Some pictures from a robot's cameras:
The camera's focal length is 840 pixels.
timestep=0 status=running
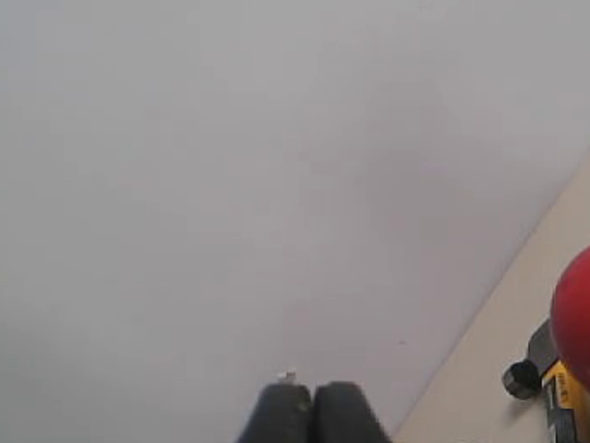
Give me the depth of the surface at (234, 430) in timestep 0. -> 81.2 cm.
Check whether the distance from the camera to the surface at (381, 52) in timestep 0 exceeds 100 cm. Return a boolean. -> False
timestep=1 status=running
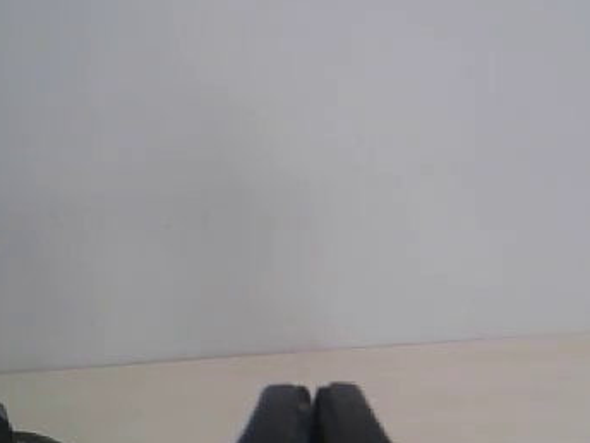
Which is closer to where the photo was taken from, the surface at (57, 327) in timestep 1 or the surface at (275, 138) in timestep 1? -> The surface at (275, 138) in timestep 1 is nearer.
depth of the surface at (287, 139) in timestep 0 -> 65.8 cm, roughly.
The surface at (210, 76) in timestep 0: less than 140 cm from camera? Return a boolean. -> True
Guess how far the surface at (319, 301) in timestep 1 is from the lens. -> Somewhere near 70.2 cm.
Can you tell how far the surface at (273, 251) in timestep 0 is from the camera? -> It's roughly 71.0 cm from the lens.
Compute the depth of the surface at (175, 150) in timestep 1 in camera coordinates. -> The camera is 67.1 cm from the surface at (175, 150) in timestep 1.
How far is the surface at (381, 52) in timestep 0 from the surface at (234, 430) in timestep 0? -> Best guess: 39.4 cm.
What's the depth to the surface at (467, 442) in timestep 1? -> The depth is 55.8 cm.
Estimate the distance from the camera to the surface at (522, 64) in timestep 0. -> It's about 62.7 cm away.
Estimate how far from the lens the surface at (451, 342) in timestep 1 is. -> Maybe 69.5 cm.
